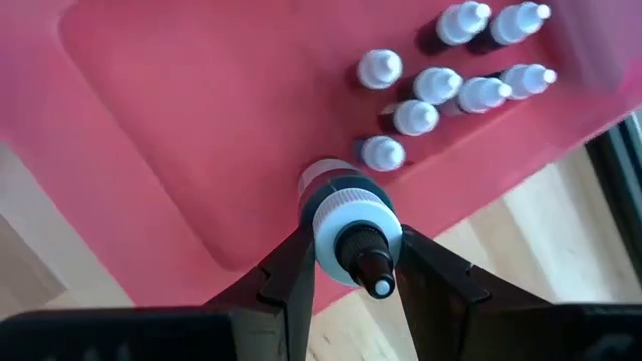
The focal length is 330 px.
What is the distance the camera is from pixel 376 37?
0.191 metres

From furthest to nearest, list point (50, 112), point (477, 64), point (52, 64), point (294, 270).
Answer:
point (477, 64) > point (52, 64) > point (50, 112) > point (294, 270)

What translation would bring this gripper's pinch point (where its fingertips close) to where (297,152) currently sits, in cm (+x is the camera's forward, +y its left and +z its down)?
(8.4, 2.7, -3.6)

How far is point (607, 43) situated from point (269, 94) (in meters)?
0.181

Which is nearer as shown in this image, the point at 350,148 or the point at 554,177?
the point at 350,148

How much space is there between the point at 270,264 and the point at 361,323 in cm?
16.0

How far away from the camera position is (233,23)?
175 mm

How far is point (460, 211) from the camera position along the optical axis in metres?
0.145

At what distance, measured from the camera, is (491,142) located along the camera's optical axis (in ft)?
0.689

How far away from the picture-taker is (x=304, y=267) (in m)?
0.078

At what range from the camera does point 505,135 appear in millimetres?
211

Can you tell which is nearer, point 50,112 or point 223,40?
point 50,112

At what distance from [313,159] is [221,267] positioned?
0.084 m

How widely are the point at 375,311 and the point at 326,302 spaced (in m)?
0.091

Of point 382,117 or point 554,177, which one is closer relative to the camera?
point 382,117

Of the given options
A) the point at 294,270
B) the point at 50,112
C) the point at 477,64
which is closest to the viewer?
the point at 294,270

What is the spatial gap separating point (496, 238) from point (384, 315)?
9.2 cm

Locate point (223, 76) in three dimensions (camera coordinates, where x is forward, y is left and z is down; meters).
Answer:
(0.179, 0.057, -0.058)

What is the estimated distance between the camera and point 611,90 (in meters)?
0.160

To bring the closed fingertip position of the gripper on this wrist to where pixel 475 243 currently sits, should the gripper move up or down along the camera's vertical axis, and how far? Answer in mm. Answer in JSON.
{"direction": "down", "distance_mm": 23}

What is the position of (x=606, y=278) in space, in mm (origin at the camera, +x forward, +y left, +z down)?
(241, -210, 72)

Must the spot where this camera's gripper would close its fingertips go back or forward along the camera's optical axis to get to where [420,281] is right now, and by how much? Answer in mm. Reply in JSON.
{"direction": "back", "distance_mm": 29}

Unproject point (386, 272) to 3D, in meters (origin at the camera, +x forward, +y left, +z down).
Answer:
(0.081, -0.015, 0.023)

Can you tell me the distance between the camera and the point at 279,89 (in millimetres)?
186

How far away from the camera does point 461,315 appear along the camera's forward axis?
61 millimetres

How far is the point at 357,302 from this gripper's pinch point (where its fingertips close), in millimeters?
118
